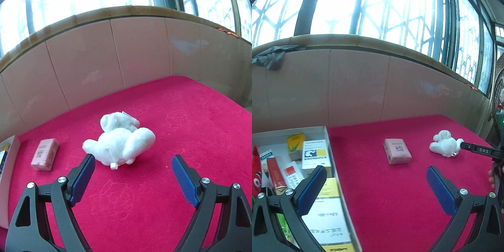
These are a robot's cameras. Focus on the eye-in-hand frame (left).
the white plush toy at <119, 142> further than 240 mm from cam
no

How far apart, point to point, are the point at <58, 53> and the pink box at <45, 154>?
271 mm

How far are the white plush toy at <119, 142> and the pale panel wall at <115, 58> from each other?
279 mm

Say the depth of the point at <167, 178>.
154 mm

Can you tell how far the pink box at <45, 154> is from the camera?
199 mm

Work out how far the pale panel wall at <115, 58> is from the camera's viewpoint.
323 mm

